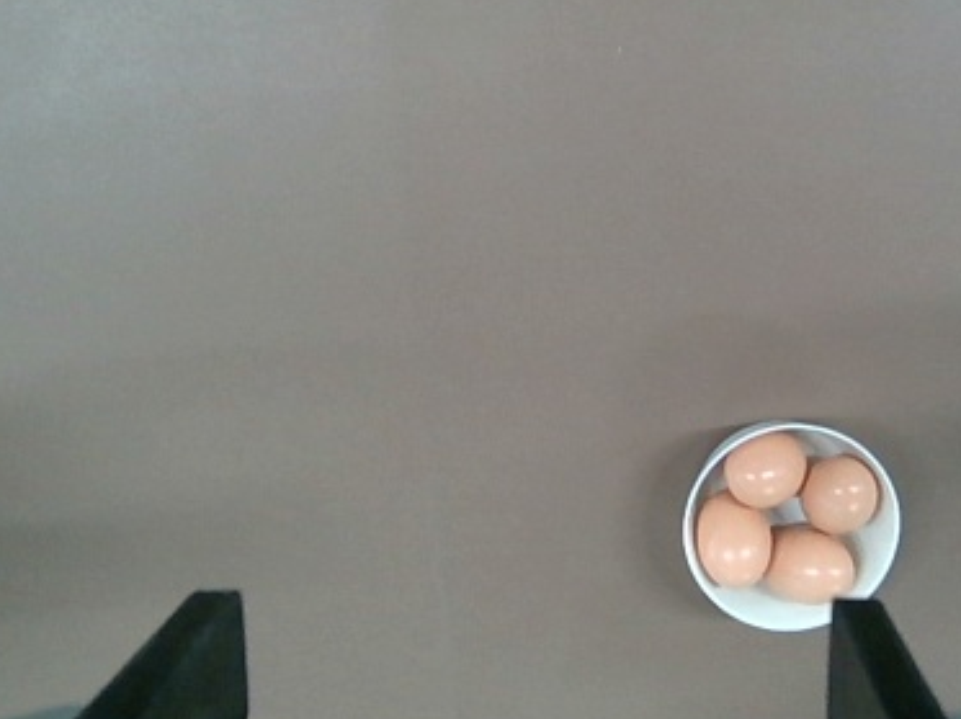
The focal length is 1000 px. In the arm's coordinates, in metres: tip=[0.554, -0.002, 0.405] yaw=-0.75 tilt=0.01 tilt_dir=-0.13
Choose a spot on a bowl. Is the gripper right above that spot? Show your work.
Bowl: pixel (872, 547)
Going straight down, the gripper lands at: (577, 284)
Error right in the image ~ 0.163 m
Error up in the image ~ -0.146 m
Image right, in the arm's axes = (cos(yaw), sin(yaw)) = (cos(-0.75), sin(-0.75)) = (0.732, -0.682)
Image up, in the arm's axes = (-sin(yaw), cos(yaw)) = (0.682, 0.732)
Move = error right * image right + error up * image up = 0.163 * (0.732, -0.682) + (-0.146) * (0.682, 0.732) = (0.020, -0.218) m
New position = tip + move = (0.554, -0.002) + (0.020, -0.218) = (0.574, -0.220) m
Distance to move = sqrt(0.020**2 + (-0.218)**2) = 0.219 m
Lined up (within 0.02 m)? 0.219 >= 0.02, so no
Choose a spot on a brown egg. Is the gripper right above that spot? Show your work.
Brown egg: pixel (769, 465)
Going straight down, the gripper lands at: (577, 284)
Error right in the image ~ 0.102 m
Error up in the image ~ -0.093 m
Image right, in the arm's axes = (cos(yaw), sin(yaw)) = (cos(-0.75), sin(-0.75)) = (0.732, -0.682)
Image up, in the arm's axes = (-sin(yaw), cos(yaw)) = (0.682, 0.732)
Move = error right * image right + error up * image up = 0.102 * (0.732, -0.682) + (-0.093) * (0.682, 0.732) = (0.011, -0.138) m
New position = tip + move = (0.554, -0.002) + (0.011, -0.138) = (0.565, -0.140) m
Distance to move = sqrt(0.011**2 + (-0.138)**2) = 0.138 m
Lined up (within 0.02 m)? 0.138 >= 0.02, so no
